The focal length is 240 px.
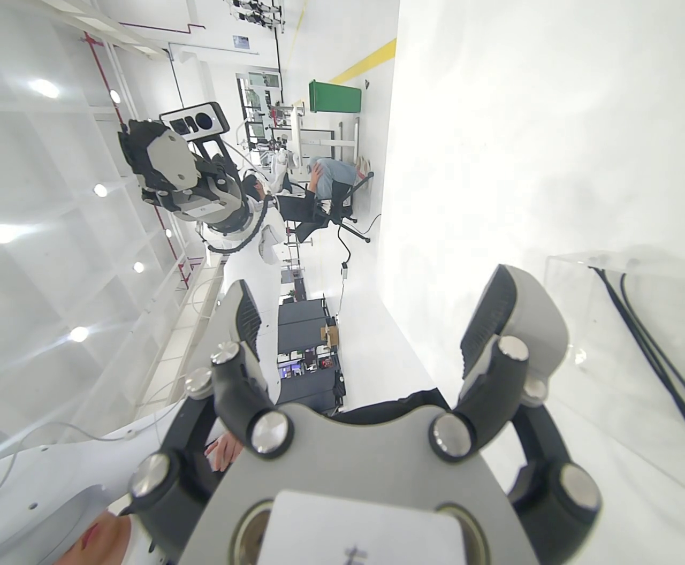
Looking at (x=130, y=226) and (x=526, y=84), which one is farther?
(x=130, y=226)

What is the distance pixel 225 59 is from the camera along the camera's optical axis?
5.478m

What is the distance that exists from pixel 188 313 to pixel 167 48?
5881 mm

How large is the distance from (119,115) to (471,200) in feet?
25.704

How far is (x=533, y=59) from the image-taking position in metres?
0.180

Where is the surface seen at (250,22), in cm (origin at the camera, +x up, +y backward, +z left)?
(531.7, -523.6, 246.8)

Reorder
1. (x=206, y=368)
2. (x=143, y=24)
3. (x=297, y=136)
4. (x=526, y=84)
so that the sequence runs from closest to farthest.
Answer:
(x=206, y=368), (x=526, y=84), (x=297, y=136), (x=143, y=24)

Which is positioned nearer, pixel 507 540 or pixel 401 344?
pixel 507 540

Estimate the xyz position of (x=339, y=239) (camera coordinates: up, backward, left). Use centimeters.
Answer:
(39.9, -386.3, 37.8)

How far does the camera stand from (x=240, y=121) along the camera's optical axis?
601.7 centimetres

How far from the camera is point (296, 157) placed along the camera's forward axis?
247.2 centimetres

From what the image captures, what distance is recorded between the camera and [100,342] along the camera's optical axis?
4272mm

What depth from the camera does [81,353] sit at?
3953 millimetres

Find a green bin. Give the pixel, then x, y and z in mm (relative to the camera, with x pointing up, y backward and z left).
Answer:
[333,96], at (1537, -2178, 270)

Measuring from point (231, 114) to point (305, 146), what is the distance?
4722 millimetres

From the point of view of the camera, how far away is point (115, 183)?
487.9 cm

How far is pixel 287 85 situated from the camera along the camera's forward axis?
5668 mm

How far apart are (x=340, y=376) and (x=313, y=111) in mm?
4280
